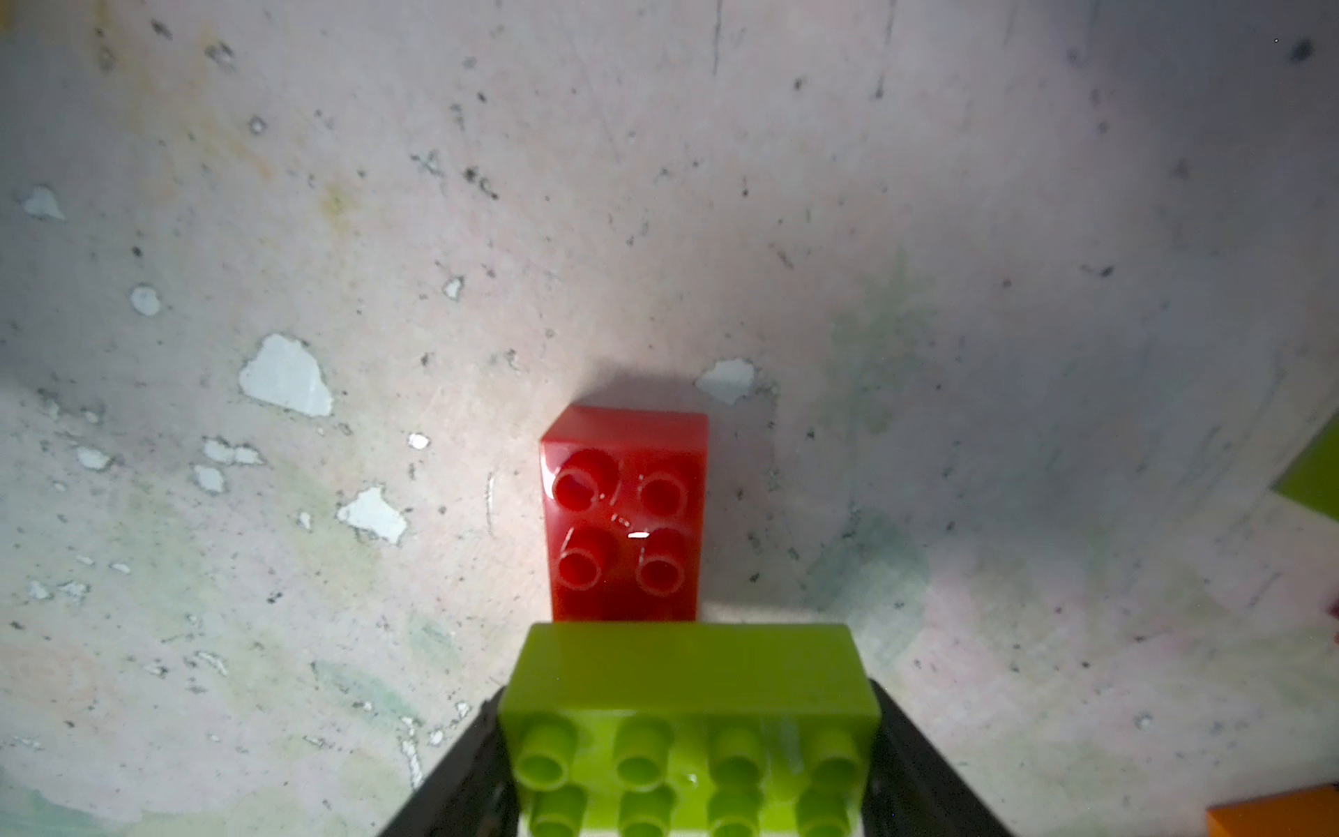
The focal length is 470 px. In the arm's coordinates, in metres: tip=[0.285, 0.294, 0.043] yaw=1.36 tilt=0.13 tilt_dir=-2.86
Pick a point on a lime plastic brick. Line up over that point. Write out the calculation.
Lime plastic brick: at (690, 724)
Spot straight below the gripper: (678, 700)
Error right in the picture: about 0.003 m
Error up in the picture: about 0.019 m, after correcting for the viewing angle (in raw pixels, the point is below the landing spot)
Picture right, in the arm's axes = (cos(yaw), sin(yaw)) = (cos(1.36), sin(1.36)) = (0.209, 0.978)
Picture up, in the arm's axes = (-sin(yaw), cos(yaw)) = (-0.978, 0.209)
Move = error right * picture right + error up * picture up = 0.003 * (0.209, 0.978) + 0.019 * (-0.978, 0.209) = (-0.018, 0.007) m
New position = tip + move = (0.285, 0.294) + (-0.018, 0.007) = (0.267, 0.301) m
Distance to move = sqrt((-0.018)^2 + 0.007^2) = 0.019 m
Lined up before the move (within 0.02 m)? 0.019 < 0.02, so yes
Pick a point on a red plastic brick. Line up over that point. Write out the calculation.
Red plastic brick: at (623, 515)
Spot straight below the gripper: (678, 700)
Error right in the picture: about -0.010 m
Error up in the picture: about 0.038 m
Picture right, in the arm's axes = (cos(yaw), sin(yaw)) = (cos(1.36), sin(1.36)) = (0.209, 0.978)
Picture up, in the arm's axes = (-sin(yaw), cos(yaw)) = (-0.978, 0.209)
Move = error right * picture right + error up * picture up = -0.010 * (0.209, 0.978) + 0.038 * (-0.978, 0.209) = (-0.039, -0.002) m
New position = tip + move = (0.285, 0.294) + (-0.039, -0.002) = (0.246, 0.292) m
Distance to move = sqrt((-0.039)^2 + (-0.002)^2) = 0.039 m
Lined up before the move (within 0.02 m)? 0.039 >= 0.02, so no
